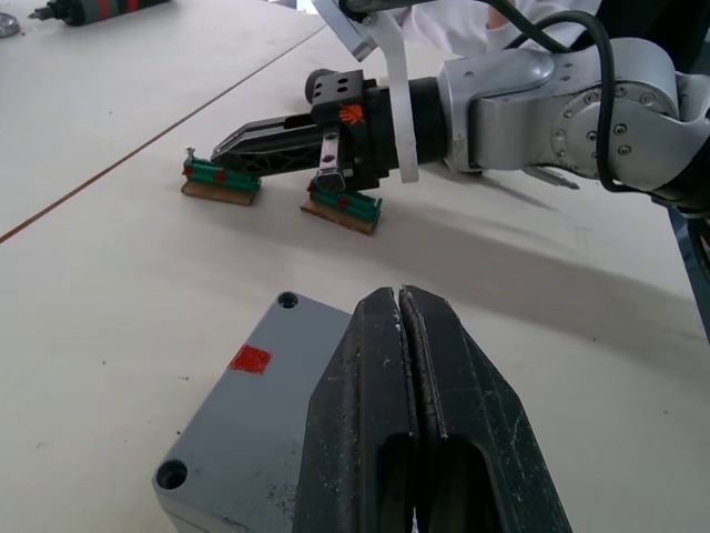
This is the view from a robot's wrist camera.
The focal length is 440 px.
1. Say whether point (330, 104) sits closer to the lens than point (347, 244) does.
yes
2. Say whether point (359, 96) sits closer to the lens than point (379, 365) does.
no
3. Say whether point (313, 337) sits closer to the lens than point (564, 238) does.
yes
4. How far is point (298, 315) from where the picture was taken in centimetres? Leave out the unit.
15.8
